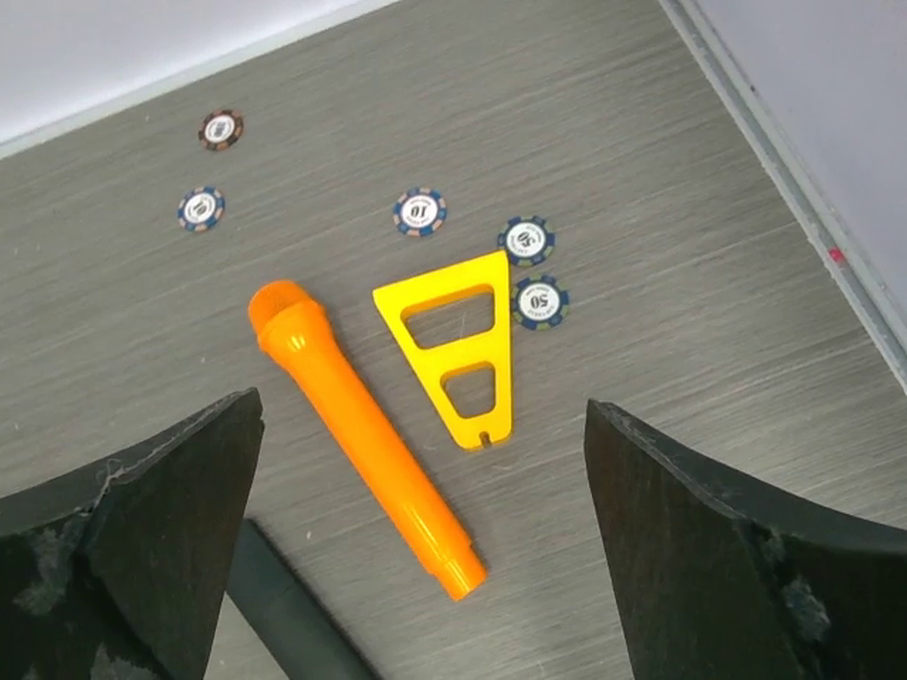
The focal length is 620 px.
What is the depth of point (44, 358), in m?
0.477
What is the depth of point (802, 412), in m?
0.367
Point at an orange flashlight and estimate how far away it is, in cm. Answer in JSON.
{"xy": [288, 318], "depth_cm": 39.7}
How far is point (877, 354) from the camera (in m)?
0.371
